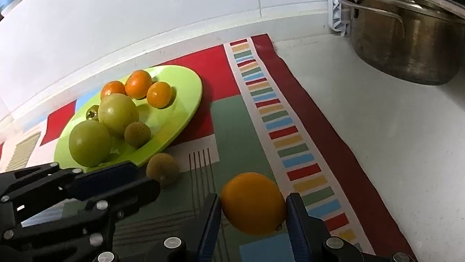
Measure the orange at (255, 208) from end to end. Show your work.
Real span ≈ 3.5 cm
Endpoints: (236, 176), (270, 233)
Apparent span = √((270 − 236)² + (233 − 176)²) = 66 px
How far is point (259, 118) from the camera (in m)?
0.233
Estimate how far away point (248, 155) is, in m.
0.199
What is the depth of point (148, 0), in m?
0.285
